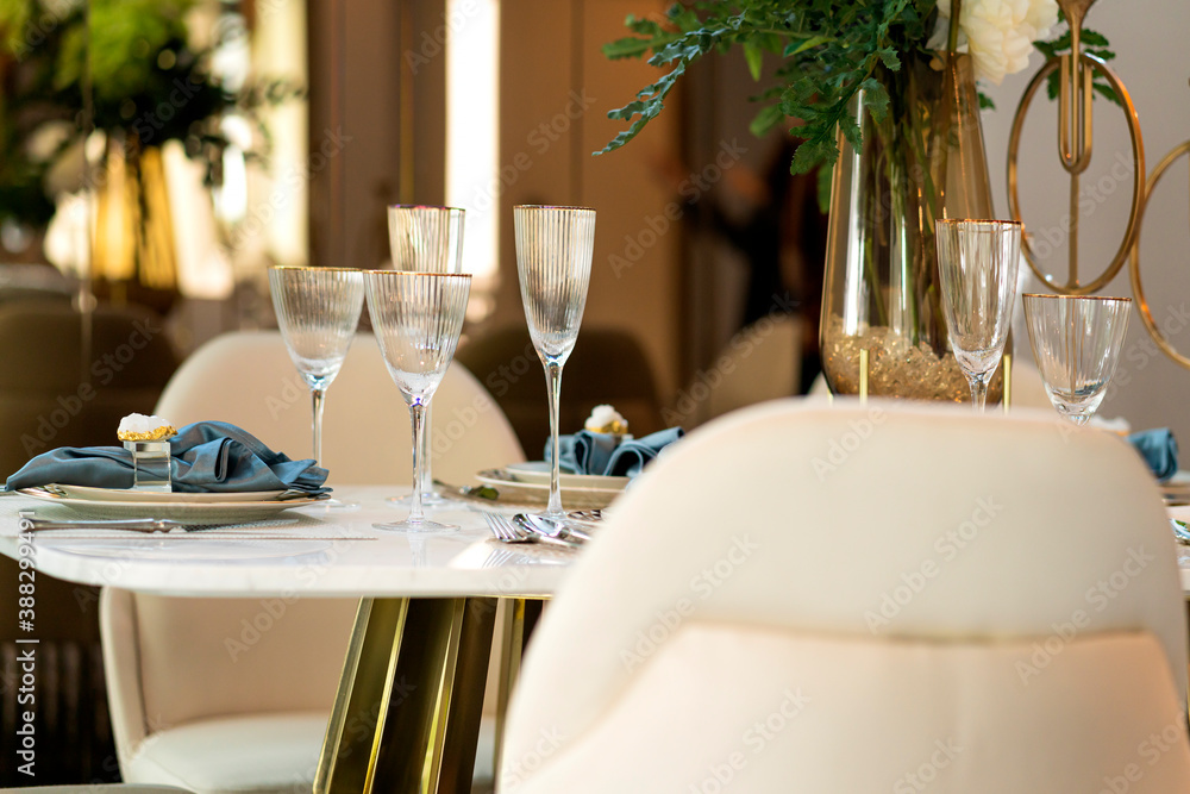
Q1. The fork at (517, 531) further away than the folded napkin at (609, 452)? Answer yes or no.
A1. no

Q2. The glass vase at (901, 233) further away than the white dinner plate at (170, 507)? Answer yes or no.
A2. yes

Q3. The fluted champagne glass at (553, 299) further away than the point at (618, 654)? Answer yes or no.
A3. yes

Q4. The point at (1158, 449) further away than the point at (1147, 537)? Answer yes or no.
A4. yes

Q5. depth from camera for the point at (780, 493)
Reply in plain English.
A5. The camera is 3.7 ft from the point at (780, 493).

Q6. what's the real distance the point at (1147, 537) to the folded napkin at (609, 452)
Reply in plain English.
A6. They're about 2.4 ft apart.

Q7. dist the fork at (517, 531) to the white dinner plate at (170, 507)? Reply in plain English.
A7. Estimated: 0.9 ft.

